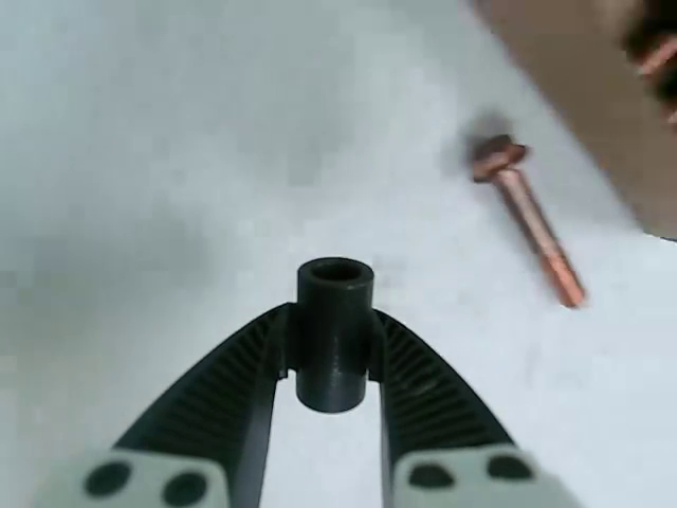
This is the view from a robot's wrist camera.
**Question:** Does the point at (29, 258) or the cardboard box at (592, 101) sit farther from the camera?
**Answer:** The point at (29, 258).

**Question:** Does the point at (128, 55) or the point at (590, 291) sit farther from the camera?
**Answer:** The point at (590, 291).

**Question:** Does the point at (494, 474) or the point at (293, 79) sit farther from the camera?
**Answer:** The point at (293, 79).

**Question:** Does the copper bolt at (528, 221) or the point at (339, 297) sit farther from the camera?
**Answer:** The copper bolt at (528, 221).

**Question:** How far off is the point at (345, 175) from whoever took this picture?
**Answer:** Approximately 17.2 cm.

